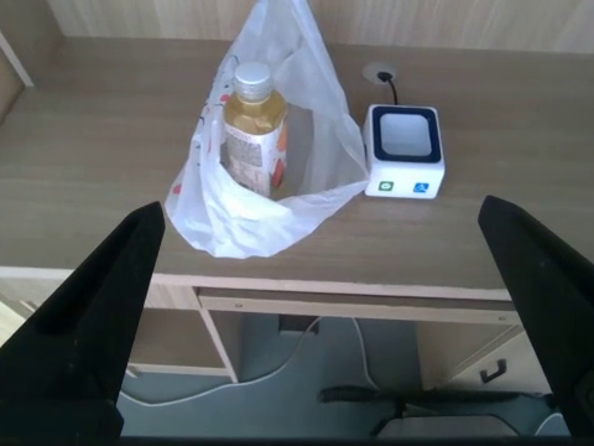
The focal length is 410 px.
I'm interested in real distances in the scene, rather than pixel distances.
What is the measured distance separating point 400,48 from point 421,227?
369mm

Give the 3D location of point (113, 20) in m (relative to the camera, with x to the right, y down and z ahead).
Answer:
(-0.309, -0.338, 0.680)

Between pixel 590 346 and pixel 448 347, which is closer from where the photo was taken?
pixel 590 346

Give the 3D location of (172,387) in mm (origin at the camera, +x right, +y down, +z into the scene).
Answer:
(-321, 419, 1034)

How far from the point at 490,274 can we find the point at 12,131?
0.657 m

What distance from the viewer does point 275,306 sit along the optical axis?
1.843ft

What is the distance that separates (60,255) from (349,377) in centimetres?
81.3

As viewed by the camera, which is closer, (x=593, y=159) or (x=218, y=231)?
(x=218, y=231)

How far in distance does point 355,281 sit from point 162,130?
34.8 centimetres

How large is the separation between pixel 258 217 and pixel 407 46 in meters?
0.491

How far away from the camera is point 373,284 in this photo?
0.457m

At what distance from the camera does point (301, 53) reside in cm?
56.5

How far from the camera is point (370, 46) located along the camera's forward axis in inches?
28.26

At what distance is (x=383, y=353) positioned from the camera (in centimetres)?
110.8

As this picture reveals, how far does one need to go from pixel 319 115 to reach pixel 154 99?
0.843 feet

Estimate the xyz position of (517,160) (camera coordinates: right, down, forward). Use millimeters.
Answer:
(299, -85, 580)

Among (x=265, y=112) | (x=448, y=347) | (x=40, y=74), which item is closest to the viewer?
(x=265, y=112)

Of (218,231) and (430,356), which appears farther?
(430,356)

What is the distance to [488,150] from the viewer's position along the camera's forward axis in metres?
0.589

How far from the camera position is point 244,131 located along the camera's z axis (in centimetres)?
42.0

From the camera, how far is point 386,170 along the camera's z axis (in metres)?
0.494

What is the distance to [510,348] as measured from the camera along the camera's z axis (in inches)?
27.18

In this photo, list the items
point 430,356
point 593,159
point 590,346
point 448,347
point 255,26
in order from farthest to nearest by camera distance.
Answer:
point 430,356, point 448,347, point 593,159, point 255,26, point 590,346
